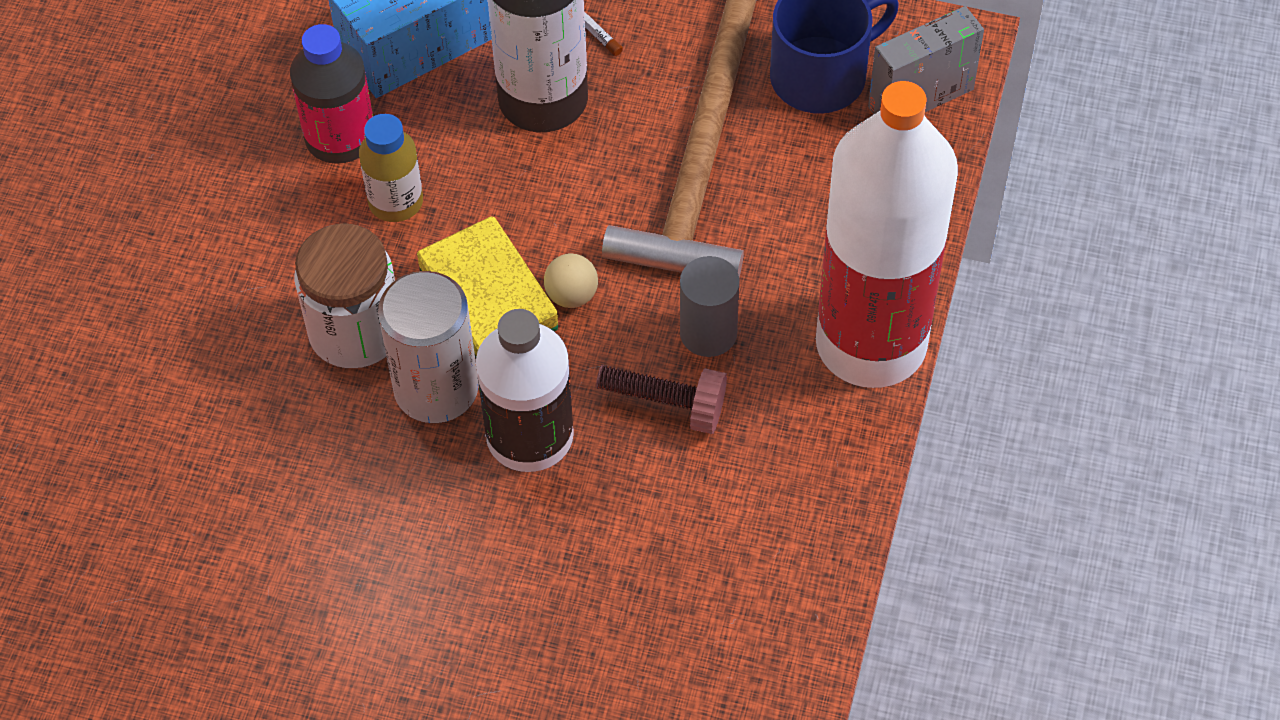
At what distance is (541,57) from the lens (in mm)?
1914

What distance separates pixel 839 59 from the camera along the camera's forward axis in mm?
1948

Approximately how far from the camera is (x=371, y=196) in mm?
1935

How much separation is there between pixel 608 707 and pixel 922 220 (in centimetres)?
41.5

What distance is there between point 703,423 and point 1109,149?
4.011 feet

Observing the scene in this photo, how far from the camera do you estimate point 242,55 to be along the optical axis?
6.711 feet

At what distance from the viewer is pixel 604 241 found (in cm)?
191.3

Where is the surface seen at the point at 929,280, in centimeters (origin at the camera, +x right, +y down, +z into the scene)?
(21.2, -5.8, 176.2)

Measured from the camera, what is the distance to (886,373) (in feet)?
6.076

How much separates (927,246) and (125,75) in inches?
28.91

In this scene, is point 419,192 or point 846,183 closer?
point 846,183

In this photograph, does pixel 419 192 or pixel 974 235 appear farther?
pixel 974 235

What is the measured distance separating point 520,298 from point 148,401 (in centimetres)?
30.0

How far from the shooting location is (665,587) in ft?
5.849

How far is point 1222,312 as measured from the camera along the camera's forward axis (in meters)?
2.767

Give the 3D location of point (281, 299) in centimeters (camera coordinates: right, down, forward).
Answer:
(-28.6, -4.8, 191.8)

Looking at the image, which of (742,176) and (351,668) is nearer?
(351,668)
